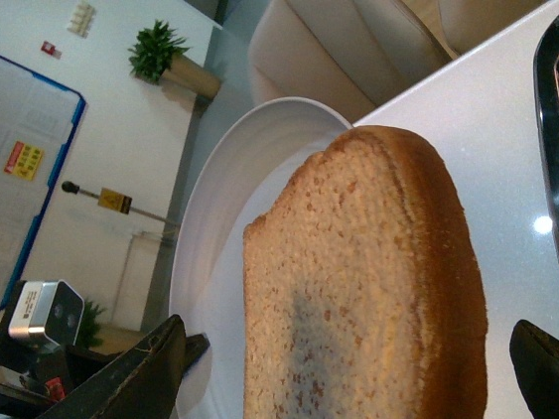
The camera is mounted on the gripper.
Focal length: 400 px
if the hand moves 7.5 centimeters straight ahead, does it still fall short of the plate at x=216, y=258
True or false?
Answer:
true
Is the gripper more to the left than the plate at x=216, y=258 is? True or false?
Answer:
false
How far does the camera sit from the bread at x=354, y=319 (cm)? Digits only.
Answer:
10.5
